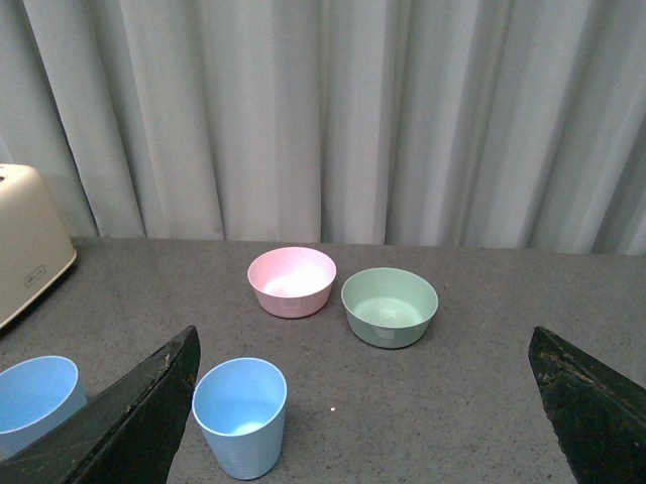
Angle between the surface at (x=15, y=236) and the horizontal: 88 deg
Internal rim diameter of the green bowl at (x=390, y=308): 111 mm
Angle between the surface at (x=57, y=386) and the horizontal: 75 deg
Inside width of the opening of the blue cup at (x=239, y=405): 72 mm
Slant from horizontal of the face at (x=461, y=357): 0 deg
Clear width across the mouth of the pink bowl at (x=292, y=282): 113 mm
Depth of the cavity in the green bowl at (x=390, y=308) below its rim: 41 mm
